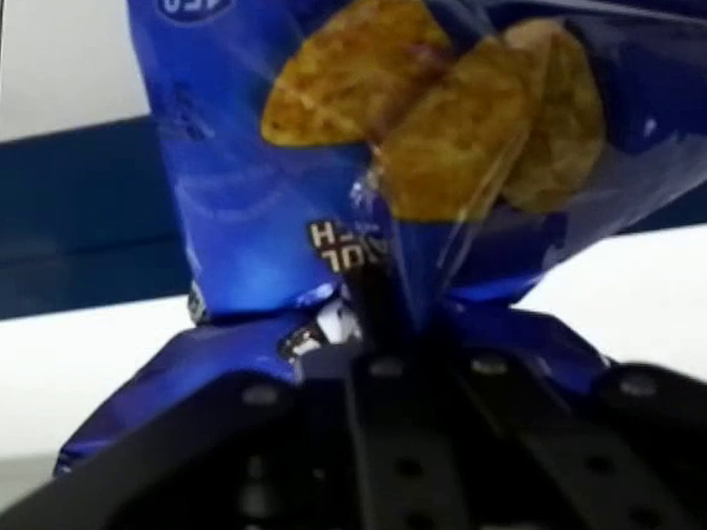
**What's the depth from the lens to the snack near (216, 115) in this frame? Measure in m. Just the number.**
0.145

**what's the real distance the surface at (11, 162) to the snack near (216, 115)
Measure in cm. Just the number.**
21.0

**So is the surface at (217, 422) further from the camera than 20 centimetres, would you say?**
No

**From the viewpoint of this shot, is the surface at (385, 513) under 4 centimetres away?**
No

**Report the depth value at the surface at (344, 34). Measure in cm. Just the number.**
13.7

